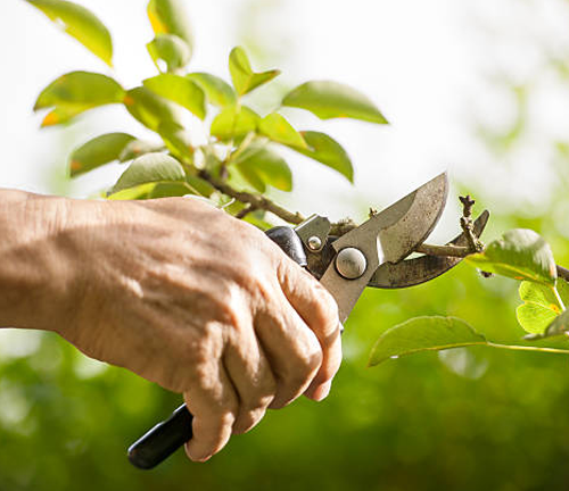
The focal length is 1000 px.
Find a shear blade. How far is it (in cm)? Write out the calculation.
Pixel: (387, 239)
Opposite edges: (331, 293), (446, 180)
Span in the image = √((446 − 331)² + (293 − 180)²) = 161 px
Actual span ≈ 7.8 cm
Distance = focal length × actual span / span in the image = 1000 × 7.8 / 161 = 48.4 cm
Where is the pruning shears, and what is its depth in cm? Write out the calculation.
Pixel: (340, 275)
Opposite edges: (129, 452), (446, 190)
Span in the image = √((446 − 129)² + (452 − 190)²) = 411 px
Actual span ≈ 20.0 cm
Distance = focal length × actual span / span in the image = 1000 × 20.0 / 411 = 48.7 cm
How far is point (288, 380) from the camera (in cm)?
43.9
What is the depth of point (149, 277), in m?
0.416
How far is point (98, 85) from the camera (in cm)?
51.9
